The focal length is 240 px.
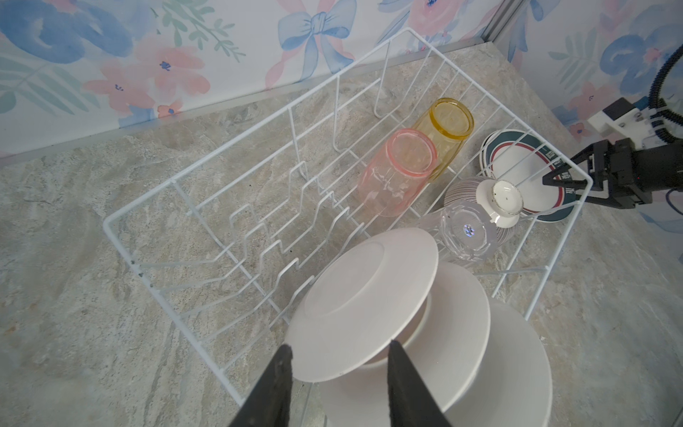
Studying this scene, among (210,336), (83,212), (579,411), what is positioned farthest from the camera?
(579,411)

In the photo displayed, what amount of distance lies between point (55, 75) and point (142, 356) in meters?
0.33

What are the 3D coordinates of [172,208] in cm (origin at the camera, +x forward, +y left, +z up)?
(32.3, 22.1, 1.4)

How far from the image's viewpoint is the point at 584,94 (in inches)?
20.80

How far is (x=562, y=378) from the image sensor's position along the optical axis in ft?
1.11

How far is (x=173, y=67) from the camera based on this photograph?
0.34m

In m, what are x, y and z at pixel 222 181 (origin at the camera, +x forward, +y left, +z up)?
(0.349, 0.165, 0.052)

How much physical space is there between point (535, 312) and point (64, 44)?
27.37 inches

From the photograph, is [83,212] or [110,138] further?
[110,138]

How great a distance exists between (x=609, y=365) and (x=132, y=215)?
0.71 metres

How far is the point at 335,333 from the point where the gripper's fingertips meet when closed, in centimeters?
9.3

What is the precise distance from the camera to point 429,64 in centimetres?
52.4

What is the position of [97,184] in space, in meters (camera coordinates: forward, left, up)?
(0.317, 0.317, 0.044)

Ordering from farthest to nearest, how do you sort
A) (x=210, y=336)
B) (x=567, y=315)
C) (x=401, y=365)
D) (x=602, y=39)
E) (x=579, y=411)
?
(x=602, y=39) > (x=567, y=315) > (x=579, y=411) > (x=210, y=336) > (x=401, y=365)

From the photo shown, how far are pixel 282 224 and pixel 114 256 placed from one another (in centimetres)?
20.4

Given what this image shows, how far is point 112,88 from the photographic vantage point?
32.3 centimetres

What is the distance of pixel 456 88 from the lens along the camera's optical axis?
0.51 meters

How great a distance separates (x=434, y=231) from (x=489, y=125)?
369 mm

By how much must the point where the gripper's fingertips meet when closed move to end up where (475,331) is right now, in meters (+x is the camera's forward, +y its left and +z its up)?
(0.076, -0.100, -0.024)

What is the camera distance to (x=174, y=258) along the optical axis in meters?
0.30

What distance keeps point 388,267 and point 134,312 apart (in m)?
0.29

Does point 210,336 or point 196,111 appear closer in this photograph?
point 210,336

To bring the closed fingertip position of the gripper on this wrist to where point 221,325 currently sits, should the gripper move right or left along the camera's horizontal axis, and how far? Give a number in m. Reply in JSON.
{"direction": "left", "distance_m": 0.137}

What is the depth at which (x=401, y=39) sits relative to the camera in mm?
510

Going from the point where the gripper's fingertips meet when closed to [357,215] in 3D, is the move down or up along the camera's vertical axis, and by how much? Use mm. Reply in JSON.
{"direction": "up", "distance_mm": 56}

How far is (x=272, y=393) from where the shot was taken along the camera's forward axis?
0.07m

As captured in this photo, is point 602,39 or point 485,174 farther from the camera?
point 602,39
